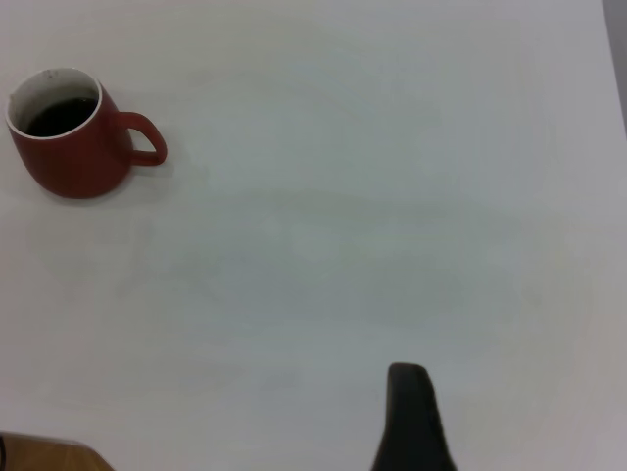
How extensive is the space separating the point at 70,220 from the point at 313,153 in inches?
9.34

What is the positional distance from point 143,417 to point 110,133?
241 mm

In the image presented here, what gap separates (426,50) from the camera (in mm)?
661

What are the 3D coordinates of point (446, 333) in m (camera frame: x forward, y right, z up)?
(0.505, 0.117, -0.078)

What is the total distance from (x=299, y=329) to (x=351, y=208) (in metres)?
0.129

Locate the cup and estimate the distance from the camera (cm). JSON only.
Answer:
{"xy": [73, 152], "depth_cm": 50.2}

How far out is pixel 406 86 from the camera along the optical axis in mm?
636

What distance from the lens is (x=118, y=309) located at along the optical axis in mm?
509

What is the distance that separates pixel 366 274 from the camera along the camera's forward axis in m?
0.529

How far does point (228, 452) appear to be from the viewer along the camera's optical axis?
0.455 metres

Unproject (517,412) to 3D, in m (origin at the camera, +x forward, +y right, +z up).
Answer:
(0.475, 0.166, -0.136)

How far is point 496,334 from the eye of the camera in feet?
1.660

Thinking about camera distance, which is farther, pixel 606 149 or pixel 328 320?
pixel 606 149

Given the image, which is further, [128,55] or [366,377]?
[128,55]

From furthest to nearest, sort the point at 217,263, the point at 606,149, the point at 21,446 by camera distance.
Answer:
1. the point at 606,149
2. the point at 217,263
3. the point at 21,446

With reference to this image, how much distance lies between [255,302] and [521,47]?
418 mm

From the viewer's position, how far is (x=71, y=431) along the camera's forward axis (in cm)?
46.0

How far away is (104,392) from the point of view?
1.559 ft
